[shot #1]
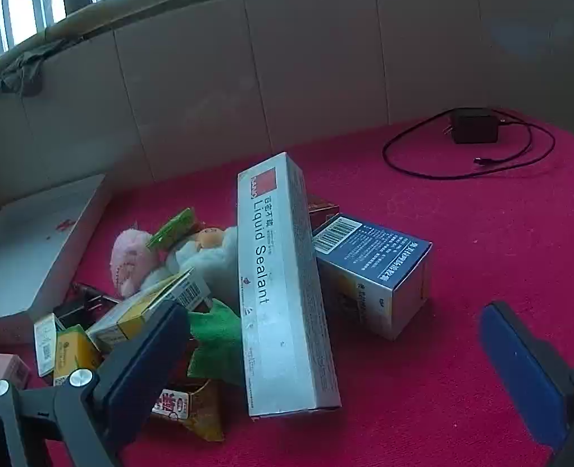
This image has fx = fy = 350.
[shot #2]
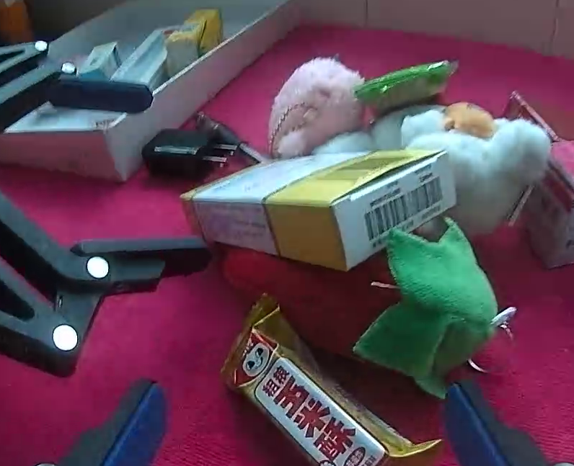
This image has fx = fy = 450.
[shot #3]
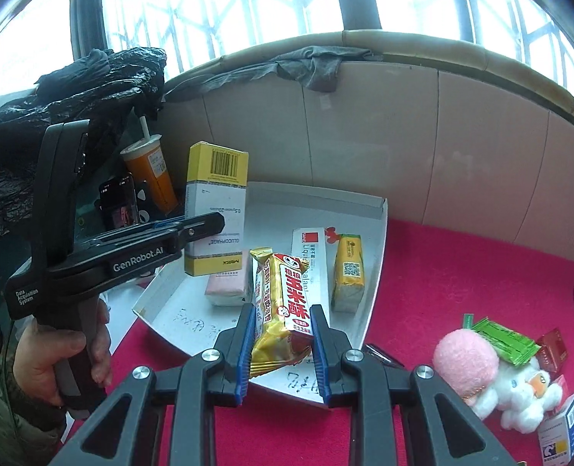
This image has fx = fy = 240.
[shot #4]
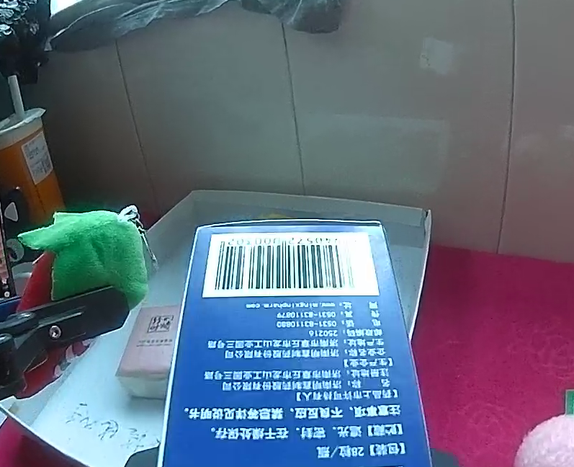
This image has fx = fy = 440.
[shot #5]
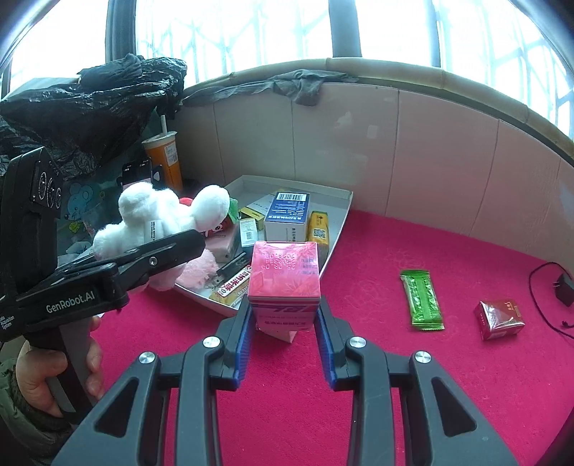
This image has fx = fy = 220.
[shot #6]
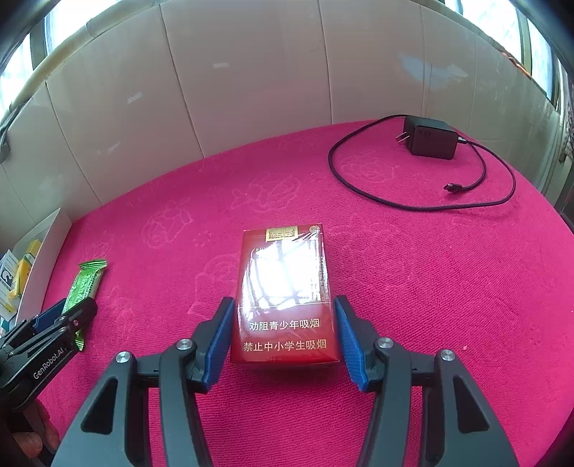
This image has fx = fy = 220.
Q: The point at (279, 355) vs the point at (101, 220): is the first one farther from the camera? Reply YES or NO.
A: NO
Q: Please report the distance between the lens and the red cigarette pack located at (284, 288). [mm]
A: 114
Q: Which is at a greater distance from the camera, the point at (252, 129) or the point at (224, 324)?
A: point at (252, 129)
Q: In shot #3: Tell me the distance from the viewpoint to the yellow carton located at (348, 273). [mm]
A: 223
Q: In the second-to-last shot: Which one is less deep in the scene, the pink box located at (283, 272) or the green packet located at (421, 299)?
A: pink box
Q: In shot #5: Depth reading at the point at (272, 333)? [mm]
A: 226
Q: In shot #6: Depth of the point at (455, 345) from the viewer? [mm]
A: 92
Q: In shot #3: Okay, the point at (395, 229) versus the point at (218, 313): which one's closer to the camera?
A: point at (218, 313)
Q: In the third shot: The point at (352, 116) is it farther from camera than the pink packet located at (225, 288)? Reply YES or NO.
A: YES
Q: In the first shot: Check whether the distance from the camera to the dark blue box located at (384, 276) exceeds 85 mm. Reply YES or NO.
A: YES
